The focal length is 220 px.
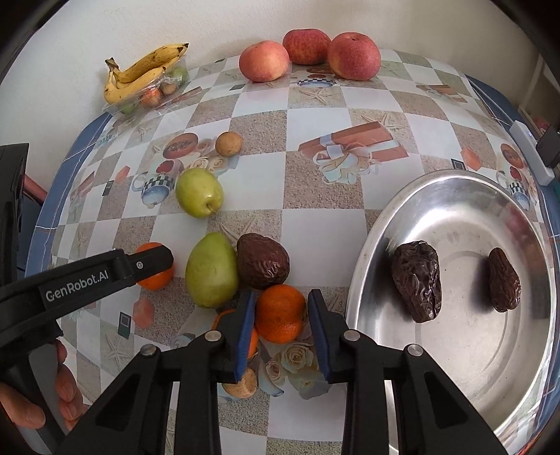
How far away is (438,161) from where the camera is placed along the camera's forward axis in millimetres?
155

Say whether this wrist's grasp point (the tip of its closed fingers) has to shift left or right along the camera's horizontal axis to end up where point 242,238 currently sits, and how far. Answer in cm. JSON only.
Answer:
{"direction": "left", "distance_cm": 2.6}

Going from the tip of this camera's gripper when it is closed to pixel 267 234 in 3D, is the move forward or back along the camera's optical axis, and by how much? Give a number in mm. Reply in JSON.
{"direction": "forward", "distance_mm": 35}

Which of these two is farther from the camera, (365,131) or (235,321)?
(365,131)

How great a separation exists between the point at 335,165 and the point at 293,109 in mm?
88

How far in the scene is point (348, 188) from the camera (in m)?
0.17

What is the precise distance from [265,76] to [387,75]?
0.19 metres

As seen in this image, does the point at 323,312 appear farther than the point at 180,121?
No

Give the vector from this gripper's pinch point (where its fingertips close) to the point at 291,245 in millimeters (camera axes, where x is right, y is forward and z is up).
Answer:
(8, 29, 33)

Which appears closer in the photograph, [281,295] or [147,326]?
[281,295]

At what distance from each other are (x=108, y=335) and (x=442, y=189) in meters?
0.34

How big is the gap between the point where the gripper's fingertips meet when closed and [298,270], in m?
0.03

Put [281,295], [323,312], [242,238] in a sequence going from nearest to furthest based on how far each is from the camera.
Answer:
[323,312] < [281,295] < [242,238]

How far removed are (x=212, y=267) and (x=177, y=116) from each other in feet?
0.83

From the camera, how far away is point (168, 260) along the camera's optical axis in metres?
0.15

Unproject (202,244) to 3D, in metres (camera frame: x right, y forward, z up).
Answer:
(-0.051, 0.138, -0.003)

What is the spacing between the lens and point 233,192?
0.18 m

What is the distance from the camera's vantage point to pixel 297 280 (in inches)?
5.85

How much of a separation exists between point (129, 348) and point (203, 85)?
0.39 meters

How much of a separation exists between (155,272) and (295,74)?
308mm

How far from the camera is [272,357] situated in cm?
13.2

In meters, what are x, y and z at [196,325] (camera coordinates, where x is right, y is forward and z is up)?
(-0.063, 0.148, -0.065)

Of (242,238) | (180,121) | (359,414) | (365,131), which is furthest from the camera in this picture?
(180,121)

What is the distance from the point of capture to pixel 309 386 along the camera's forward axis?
121mm

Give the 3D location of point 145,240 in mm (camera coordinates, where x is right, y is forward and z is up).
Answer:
(-133, 185, 0)

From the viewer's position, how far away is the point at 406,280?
11.3 centimetres

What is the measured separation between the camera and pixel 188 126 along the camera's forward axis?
229 mm
